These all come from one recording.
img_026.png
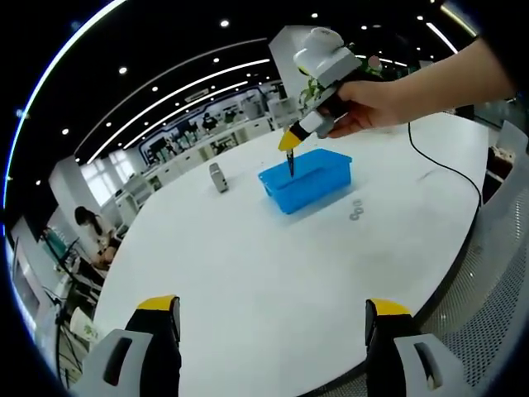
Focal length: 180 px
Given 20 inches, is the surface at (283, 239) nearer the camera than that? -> Yes
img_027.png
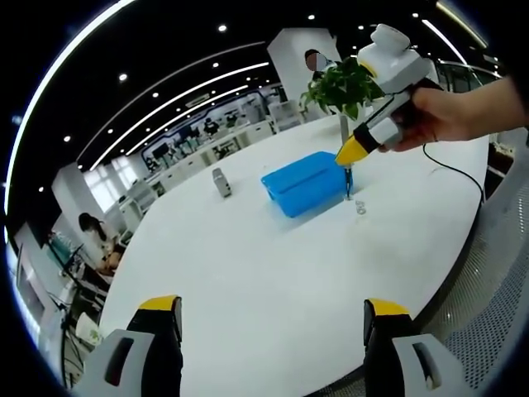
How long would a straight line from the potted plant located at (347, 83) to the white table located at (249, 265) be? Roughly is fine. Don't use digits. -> Twenty-seven inches
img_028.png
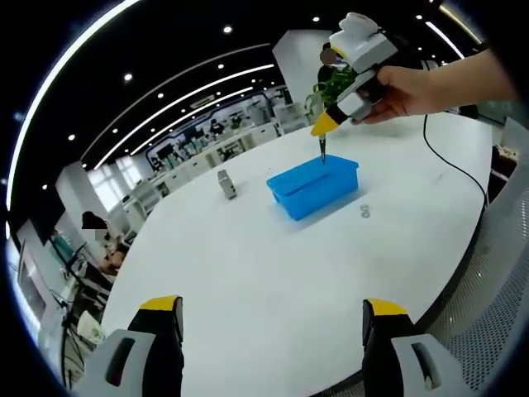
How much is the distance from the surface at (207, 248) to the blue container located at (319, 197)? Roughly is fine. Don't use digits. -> Ten inches
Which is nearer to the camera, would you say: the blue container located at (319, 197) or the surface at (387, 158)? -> The blue container located at (319, 197)
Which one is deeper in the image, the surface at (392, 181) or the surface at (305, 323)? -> The surface at (392, 181)
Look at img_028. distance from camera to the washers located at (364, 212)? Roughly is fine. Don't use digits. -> Eleven inches
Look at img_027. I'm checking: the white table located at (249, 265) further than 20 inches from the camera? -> No
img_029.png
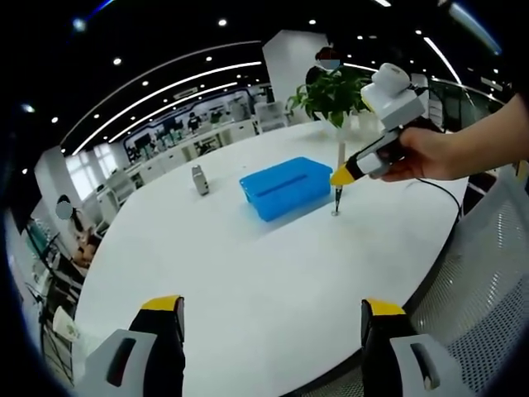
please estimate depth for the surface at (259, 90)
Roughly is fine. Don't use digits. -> One hundred seventy inches
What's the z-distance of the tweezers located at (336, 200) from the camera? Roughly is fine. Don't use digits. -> Eleven inches
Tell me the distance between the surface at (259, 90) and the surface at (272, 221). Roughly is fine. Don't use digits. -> Two hundred eighteen inches
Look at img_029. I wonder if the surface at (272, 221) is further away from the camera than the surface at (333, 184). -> Yes
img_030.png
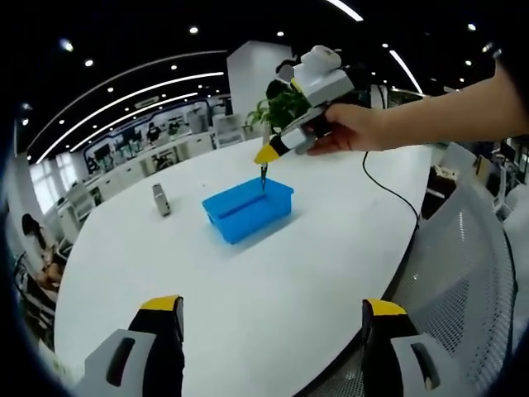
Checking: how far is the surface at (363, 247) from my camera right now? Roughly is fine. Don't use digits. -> Eleven inches
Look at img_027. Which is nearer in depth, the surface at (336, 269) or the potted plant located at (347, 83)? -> The surface at (336, 269)
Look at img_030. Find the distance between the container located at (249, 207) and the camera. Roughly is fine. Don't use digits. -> Sixteen inches
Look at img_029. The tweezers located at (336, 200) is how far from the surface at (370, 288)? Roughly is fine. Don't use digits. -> Six inches
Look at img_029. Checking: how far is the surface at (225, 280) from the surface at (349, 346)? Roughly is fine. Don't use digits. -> Seven inches
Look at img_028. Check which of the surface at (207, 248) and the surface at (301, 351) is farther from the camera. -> The surface at (207, 248)
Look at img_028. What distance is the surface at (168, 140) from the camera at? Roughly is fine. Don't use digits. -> One hundred seventy-three inches
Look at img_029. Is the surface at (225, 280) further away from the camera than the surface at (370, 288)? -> Yes
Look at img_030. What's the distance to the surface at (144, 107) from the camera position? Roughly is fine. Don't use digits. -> One hundred twenty-five inches
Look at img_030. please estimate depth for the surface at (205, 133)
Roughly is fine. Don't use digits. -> Ninety-four inches
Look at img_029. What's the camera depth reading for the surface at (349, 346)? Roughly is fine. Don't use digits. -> Five inches
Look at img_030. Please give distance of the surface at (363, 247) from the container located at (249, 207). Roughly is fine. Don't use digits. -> Eleven inches
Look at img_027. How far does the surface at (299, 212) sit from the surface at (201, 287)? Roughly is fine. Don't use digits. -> Eight inches
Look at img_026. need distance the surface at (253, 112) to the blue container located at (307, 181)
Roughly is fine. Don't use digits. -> One hundred thirty inches
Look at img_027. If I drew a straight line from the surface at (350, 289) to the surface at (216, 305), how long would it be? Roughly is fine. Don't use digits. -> Seven inches
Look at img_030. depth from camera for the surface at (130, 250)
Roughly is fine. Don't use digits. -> Thirteen inches
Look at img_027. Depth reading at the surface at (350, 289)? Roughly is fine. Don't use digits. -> Seven inches
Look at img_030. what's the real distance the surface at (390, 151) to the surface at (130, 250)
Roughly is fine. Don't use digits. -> Forty-seven inches
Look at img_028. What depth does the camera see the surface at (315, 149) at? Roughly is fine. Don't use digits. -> Twenty-four inches
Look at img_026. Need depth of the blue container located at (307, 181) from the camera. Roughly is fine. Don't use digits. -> Twelve inches
